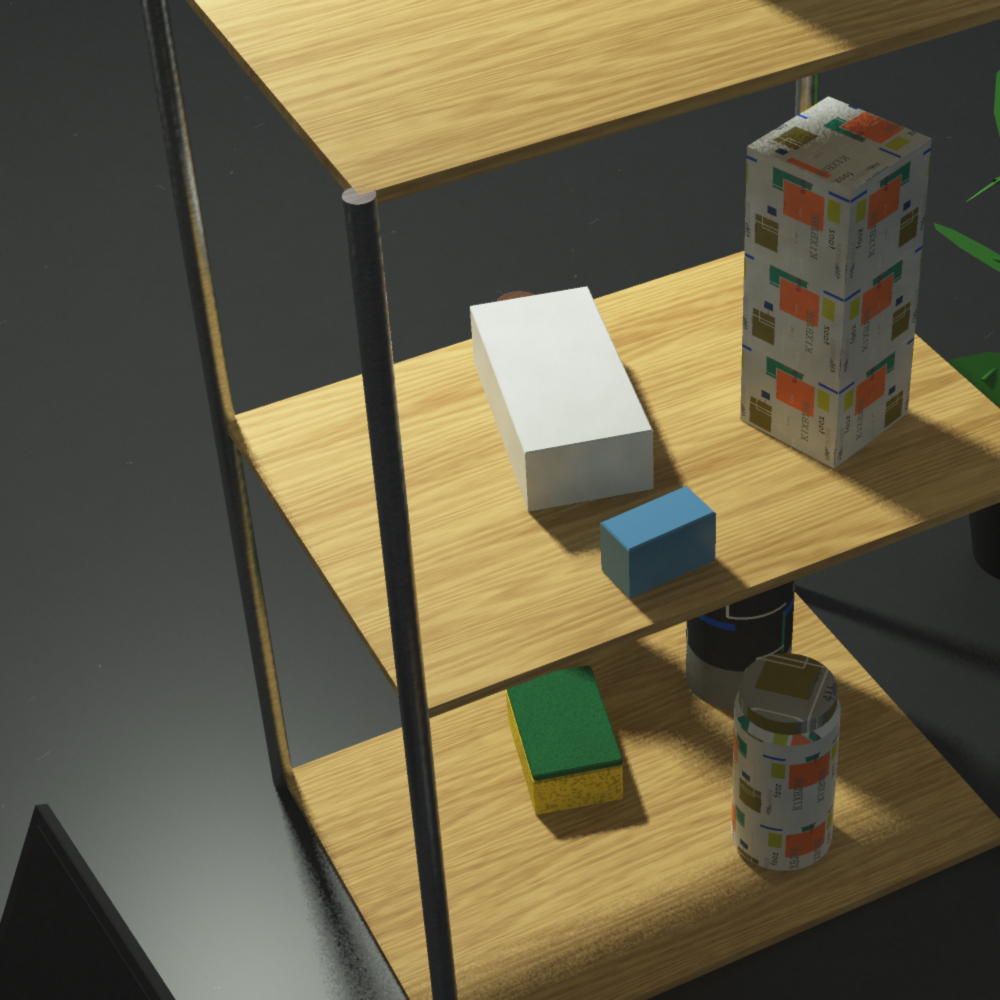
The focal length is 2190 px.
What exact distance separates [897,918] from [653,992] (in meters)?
0.172

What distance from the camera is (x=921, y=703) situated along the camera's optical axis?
1578 millimetres

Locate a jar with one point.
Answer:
(785,761)

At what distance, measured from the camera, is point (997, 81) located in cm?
148.7

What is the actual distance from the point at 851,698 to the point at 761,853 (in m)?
0.179

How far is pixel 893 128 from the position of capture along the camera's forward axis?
120.2cm

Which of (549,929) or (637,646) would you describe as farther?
(637,646)

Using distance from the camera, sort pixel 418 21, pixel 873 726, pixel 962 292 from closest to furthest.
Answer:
pixel 418 21 → pixel 873 726 → pixel 962 292

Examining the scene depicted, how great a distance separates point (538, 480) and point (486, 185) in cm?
94.9

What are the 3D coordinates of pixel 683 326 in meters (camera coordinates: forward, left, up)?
(1.396, -0.117, 0.111)

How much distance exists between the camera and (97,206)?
7.074 feet

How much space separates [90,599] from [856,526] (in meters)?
0.706

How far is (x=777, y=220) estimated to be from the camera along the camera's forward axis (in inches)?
47.58

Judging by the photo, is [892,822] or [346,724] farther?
[346,724]

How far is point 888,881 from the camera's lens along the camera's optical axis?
1445mm

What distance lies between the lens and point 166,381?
1.926m

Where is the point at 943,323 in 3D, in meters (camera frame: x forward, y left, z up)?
(1.934, -0.392, 0.156)

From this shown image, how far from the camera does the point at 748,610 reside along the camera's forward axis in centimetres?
150.8

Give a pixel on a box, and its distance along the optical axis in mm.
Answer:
(831, 277), 1200 mm
